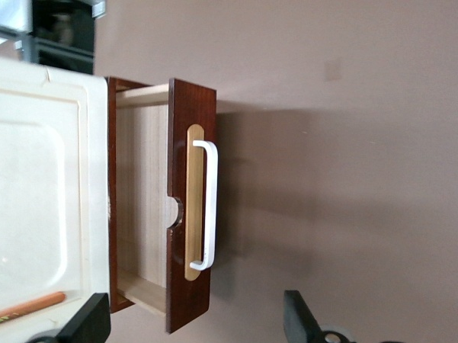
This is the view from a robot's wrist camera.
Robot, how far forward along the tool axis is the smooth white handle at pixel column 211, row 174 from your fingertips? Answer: About 22.0 cm.
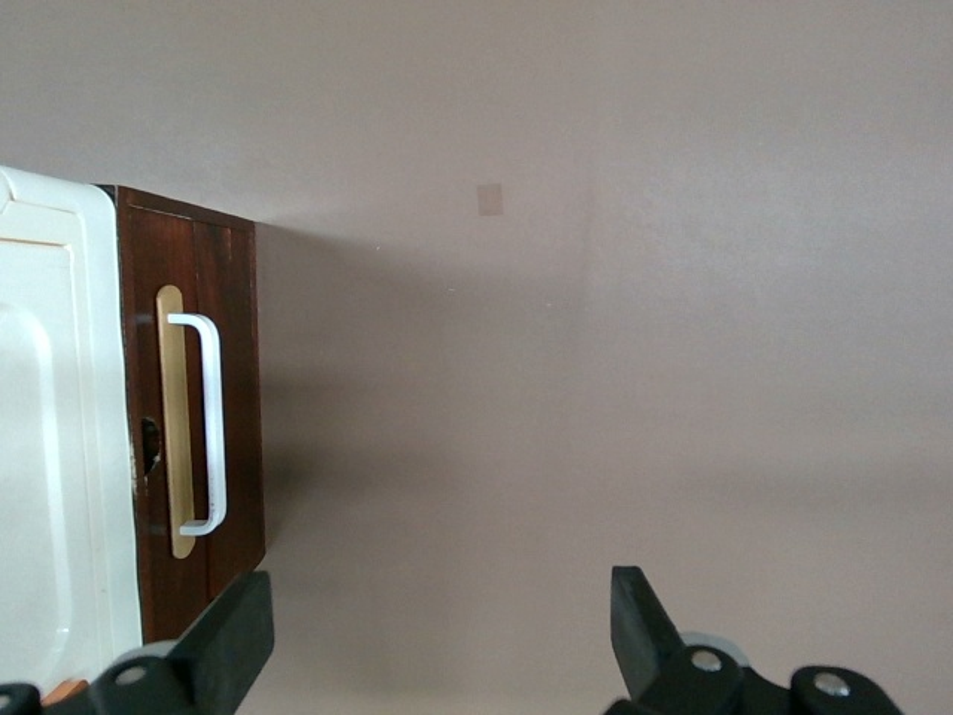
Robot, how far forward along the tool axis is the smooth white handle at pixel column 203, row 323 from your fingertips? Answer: About 26.4 cm.
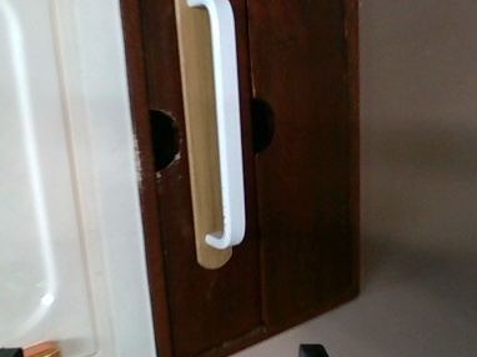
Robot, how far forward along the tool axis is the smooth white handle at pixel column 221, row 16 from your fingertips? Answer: About 14.8 cm.
